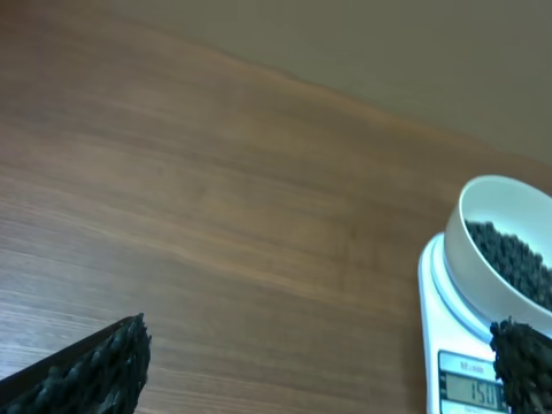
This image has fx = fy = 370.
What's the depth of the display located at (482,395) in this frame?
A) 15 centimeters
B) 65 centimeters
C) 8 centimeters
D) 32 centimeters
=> D
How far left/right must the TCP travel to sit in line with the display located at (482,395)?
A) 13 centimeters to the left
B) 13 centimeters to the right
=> B
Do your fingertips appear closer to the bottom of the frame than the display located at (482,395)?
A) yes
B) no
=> B
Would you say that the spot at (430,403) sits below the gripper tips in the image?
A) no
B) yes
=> B
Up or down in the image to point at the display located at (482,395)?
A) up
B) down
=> B
